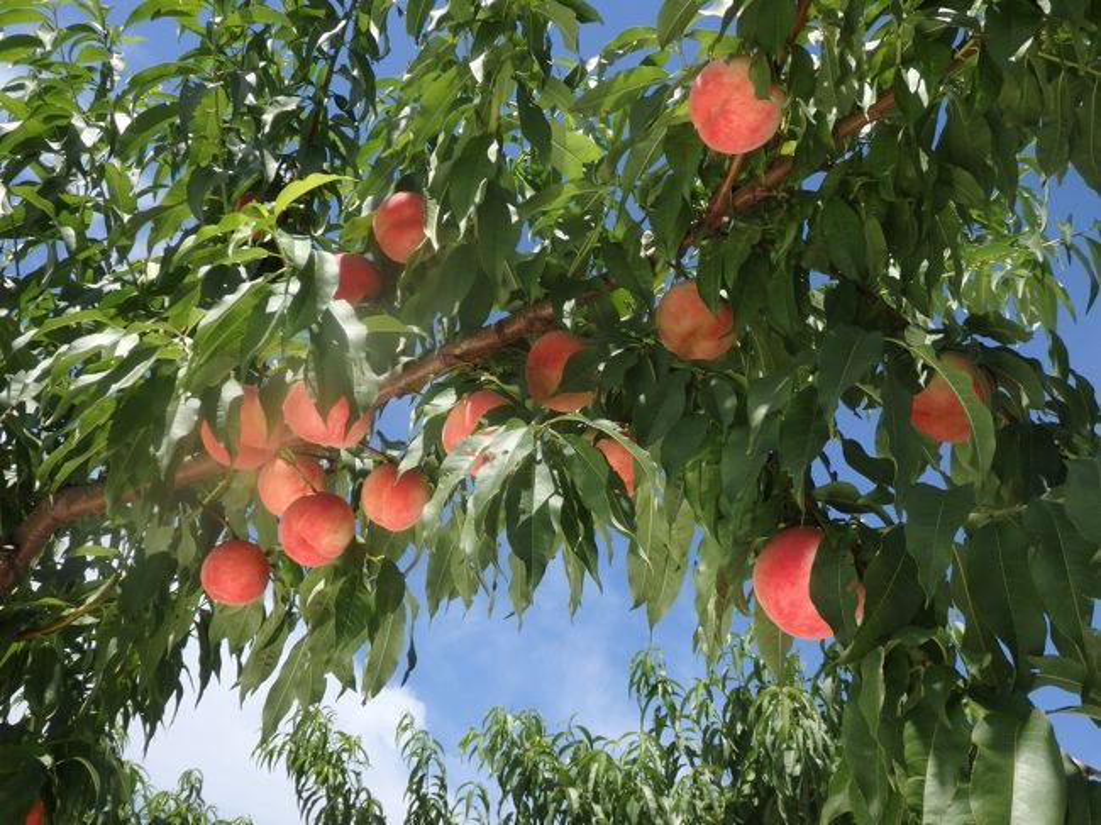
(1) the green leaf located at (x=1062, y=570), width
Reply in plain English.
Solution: The green leaf located at (x=1062, y=570) measures 0.04 m across.
